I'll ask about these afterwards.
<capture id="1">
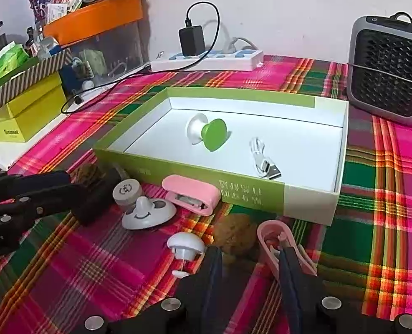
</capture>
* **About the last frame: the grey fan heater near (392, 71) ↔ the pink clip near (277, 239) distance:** 0.249 meters.
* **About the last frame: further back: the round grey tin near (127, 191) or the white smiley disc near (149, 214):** The round grey tin.
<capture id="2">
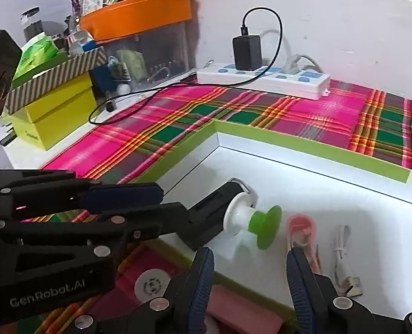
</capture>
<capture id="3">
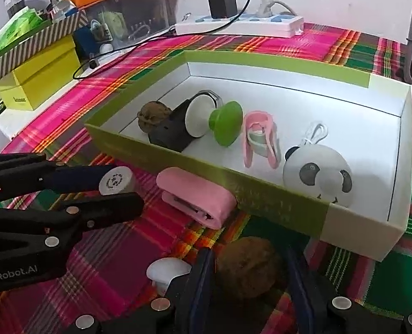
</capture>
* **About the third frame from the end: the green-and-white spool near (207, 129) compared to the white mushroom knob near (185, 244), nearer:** The white mushroom knob.
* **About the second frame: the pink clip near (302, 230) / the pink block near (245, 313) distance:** 0.072 meters.
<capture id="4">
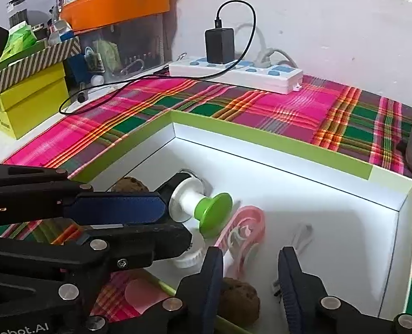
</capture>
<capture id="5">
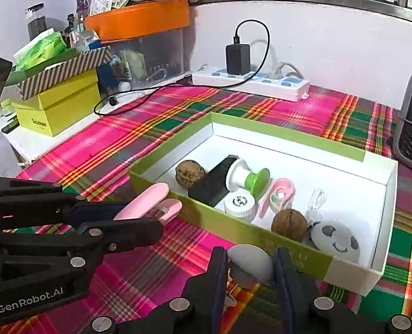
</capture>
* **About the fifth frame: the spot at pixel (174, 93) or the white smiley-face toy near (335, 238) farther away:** The spot at pixel (174, 93).
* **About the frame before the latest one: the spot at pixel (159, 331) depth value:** 0.064 meters.
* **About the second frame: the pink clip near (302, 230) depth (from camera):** 0.164 meters.
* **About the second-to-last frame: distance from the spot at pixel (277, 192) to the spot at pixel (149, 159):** 0.134 meters.
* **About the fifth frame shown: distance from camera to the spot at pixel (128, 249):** 0.140 meters.
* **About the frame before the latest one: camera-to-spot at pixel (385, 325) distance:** 0.055 meters.
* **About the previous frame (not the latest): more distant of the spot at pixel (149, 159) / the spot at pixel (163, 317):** The spot at pixel (149, 159).
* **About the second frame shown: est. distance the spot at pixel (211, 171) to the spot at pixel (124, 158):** 0.131 meters.
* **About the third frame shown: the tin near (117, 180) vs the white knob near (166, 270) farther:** The tin.
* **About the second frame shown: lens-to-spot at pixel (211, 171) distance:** 0.263 meters.
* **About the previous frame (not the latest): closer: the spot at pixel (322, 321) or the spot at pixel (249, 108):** The spot at pixel (322, 321).
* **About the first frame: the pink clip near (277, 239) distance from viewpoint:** 0.161 meters.
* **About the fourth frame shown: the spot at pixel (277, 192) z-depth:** 0.201 meters.
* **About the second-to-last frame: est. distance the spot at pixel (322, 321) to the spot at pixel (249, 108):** 0.303 meters.
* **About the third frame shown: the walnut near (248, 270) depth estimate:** 0.100 meters.
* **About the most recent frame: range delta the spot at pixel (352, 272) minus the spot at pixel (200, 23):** -0.483 meters.
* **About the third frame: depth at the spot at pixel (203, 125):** 0.196 meters.
